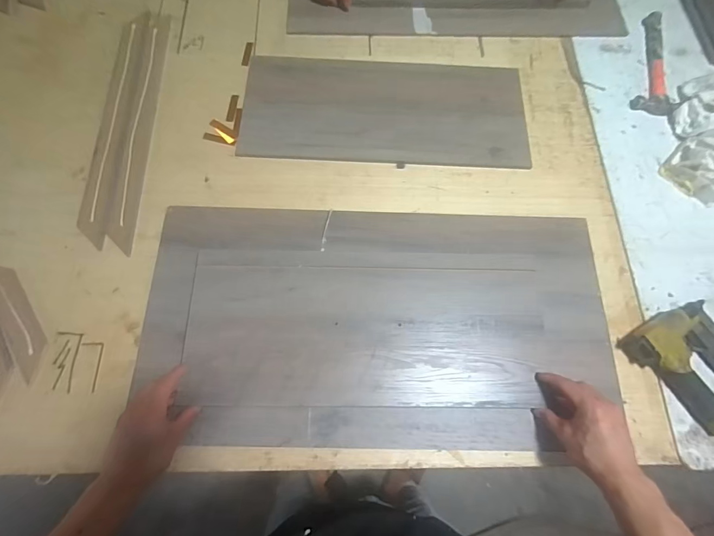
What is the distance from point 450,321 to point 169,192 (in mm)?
520

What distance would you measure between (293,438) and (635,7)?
44.98 inches

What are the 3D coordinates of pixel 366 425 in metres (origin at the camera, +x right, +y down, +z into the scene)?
(0.014, 0.225, 0.542)

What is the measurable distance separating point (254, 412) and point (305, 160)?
0.442 meters

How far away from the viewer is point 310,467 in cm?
52.5

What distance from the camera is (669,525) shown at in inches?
14.82

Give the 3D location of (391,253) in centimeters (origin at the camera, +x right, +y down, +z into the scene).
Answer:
(5.6, -2.3, 61.2)

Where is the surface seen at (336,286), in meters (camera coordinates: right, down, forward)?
(-0.032, 0.029, 0.578)

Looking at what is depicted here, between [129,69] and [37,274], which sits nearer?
[37,274]

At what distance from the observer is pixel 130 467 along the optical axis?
1.375 ft

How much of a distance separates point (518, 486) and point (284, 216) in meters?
1.216

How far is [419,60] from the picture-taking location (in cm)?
78.8

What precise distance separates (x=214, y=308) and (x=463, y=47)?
0.728 m

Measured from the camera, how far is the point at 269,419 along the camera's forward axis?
1.742 ft

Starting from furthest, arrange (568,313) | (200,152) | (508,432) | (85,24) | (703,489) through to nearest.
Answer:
(703,489), (85,24), (200,152), (568,313), (508,432)

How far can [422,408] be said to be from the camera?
1.781 ft

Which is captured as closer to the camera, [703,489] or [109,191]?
[109,191]

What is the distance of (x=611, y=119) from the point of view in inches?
29.67

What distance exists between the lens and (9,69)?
73.2cm

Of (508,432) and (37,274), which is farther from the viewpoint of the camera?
(37,274)

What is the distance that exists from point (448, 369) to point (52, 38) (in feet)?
3.223

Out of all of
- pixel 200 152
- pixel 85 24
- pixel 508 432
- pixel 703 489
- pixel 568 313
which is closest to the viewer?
pixel 508 432

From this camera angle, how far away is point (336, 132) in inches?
28.50
